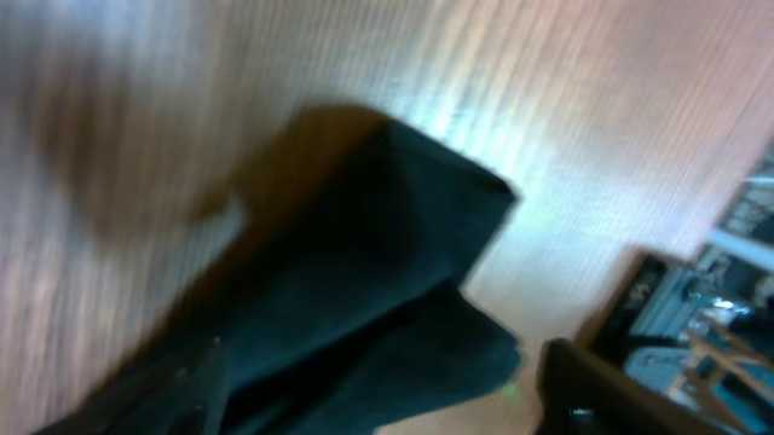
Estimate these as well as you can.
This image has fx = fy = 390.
does the dark cloth located at (358, 346) fall within 60mm of gripper tips
no

